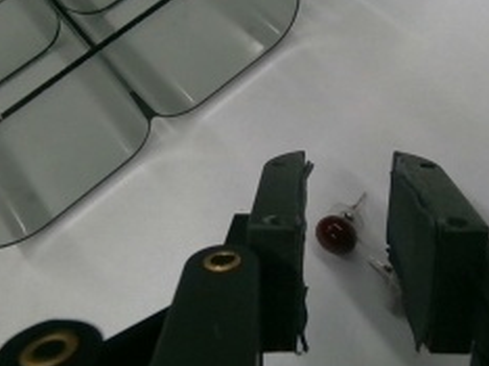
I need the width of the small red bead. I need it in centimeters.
About 1.1 cm.
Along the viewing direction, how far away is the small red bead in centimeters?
About 12.1 cm.
